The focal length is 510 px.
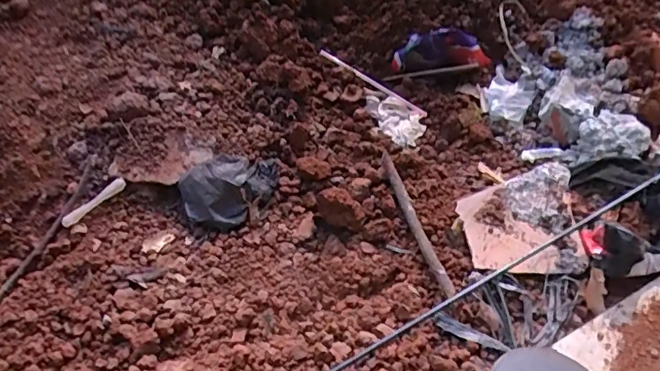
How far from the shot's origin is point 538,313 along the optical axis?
683 millimetres

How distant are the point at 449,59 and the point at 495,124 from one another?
166 mm

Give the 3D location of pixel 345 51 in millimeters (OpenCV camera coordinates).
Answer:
(30, -259, 988)

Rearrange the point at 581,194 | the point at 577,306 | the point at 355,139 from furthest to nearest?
the point at 355,139 > the point at 581,194 > the point at 577,306

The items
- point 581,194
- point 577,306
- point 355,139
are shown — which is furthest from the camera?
point 355,139

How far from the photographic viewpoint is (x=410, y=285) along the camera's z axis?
70.8cm

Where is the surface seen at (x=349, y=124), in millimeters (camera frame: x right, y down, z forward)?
(34, -106, 897)

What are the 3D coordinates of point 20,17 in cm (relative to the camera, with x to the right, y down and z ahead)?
(-54.6, -29.6, 90.3)

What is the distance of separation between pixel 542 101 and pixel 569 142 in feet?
0.28

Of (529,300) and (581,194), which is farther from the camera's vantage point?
(581,194)

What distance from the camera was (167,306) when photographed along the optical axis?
2.213 ft

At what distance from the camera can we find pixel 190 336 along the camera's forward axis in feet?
2.17

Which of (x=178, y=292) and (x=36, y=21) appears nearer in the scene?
(x=178, y=292)

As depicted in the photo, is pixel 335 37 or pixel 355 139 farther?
pixel 335 37

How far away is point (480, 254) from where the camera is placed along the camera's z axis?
2.385ft

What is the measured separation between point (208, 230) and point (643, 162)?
68.6 cm

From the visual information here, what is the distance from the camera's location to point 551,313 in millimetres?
683

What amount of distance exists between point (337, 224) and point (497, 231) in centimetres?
23.6

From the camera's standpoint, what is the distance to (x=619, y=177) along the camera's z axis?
78.7 centimetres

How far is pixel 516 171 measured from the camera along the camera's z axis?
2.781ft

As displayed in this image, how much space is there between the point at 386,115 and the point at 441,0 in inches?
9.46

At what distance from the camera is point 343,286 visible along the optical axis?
725mm
